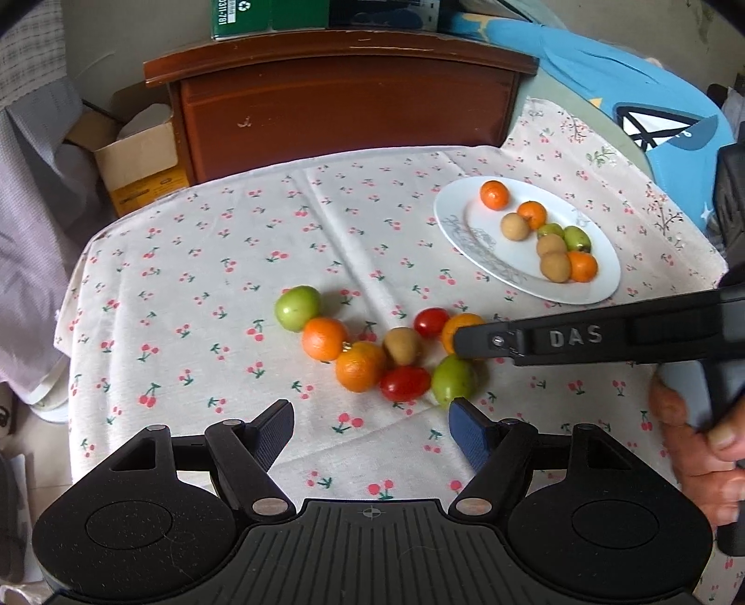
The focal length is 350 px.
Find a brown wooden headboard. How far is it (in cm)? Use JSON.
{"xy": [265, 99], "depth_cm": 29.8}
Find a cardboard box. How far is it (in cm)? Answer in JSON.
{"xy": [140, 169], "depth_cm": 37.7}
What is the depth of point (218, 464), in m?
0.07
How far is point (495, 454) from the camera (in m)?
0.08
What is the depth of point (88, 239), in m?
0.38
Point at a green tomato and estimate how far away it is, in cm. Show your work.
Location: (298, 305)
Endpoints: (280, 323), (316, 289)
Size in the image = sqrt((316 - 280)^2 + (323 - 289)^2) = 50 px
Real size: about 3.2 cm
Depth = focal length * real size / size in the image = 350 * 3.2 / 50 = 22.4 cm
